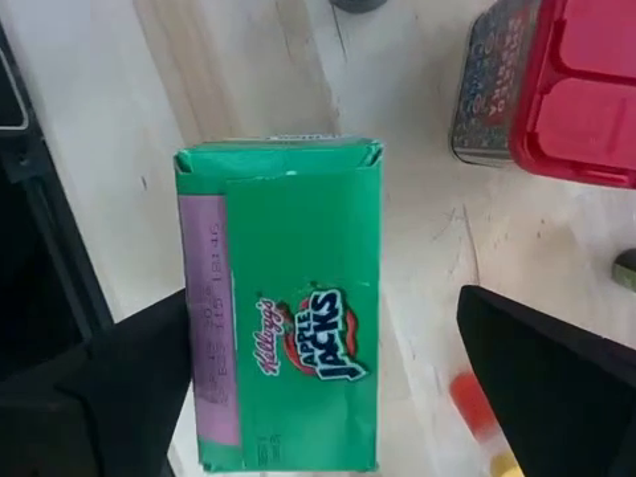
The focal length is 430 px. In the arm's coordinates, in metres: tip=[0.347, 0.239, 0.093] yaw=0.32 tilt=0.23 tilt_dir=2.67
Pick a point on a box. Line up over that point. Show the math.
Box: at (281, 305)
Where the gripper would land: (340, 312)
Gap right in the picture ≈ -0.010 m
Gap up in the picture ≈ 0.009 m
Picture right, in the arm's axes = (cos(yaw), sin(yaw)) = (cos(0.32), sin(0.32)) = (0.949, 0.315)
Picture up, in the arm's axes = (-sin(yaw), cos(yaw)) = (-0.315, 0.949)
Move = gap right × picture right + gap up × picture up = -0.010 × (0.949, 0.315) + 0.009 × (-0.315, 0.949) = (-0.012, 0.005) m
New position = tip + move = (0.347, 0.239) + (-0.012, 0.005) = (0.335, 0.244) m
Distance to move = √((-0.012)² + 0.005²) = 0.013 m
Already lined up (within 0.02 m)? 0.013 < 0.02, so yes
